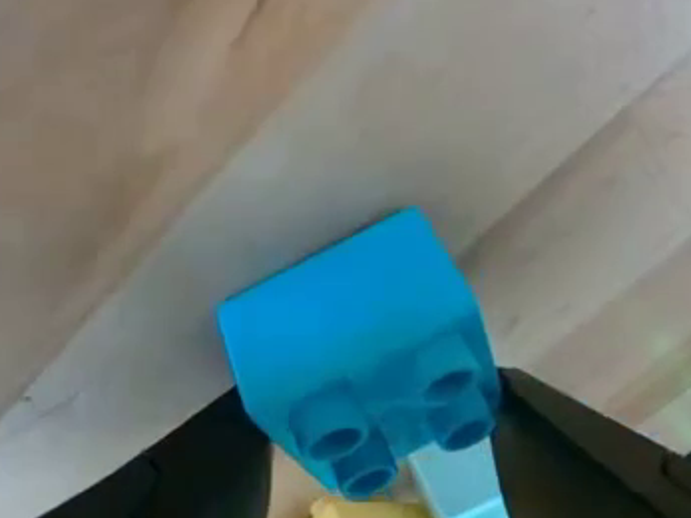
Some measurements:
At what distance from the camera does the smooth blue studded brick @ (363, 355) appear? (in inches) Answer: Looks like 3.3 inches.
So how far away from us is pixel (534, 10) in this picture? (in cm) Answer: The camera is 7.7 centimeters from pixel (534, 10).
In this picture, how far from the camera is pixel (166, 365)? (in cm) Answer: Pixel (166, 365) sits about 9.4 centimeters away.
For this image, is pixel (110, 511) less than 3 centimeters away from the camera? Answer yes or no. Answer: No
